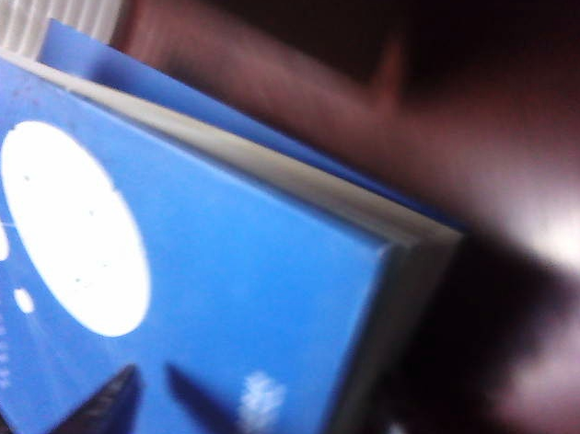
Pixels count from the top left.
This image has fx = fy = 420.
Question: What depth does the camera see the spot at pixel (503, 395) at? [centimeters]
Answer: Depth: 9.8 centimeters.

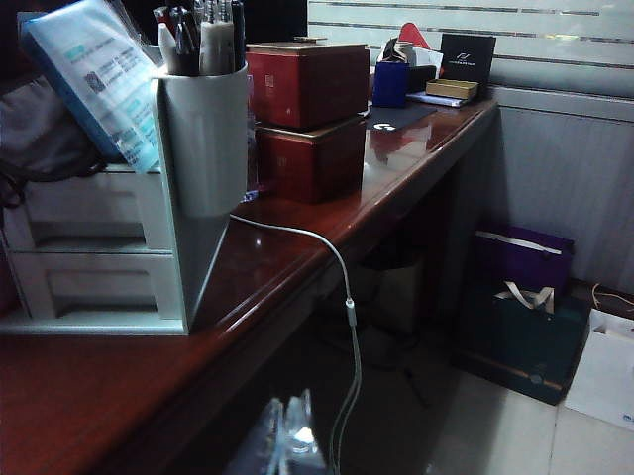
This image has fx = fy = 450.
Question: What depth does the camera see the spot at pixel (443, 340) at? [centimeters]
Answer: Depth: 146.6 centimeters.

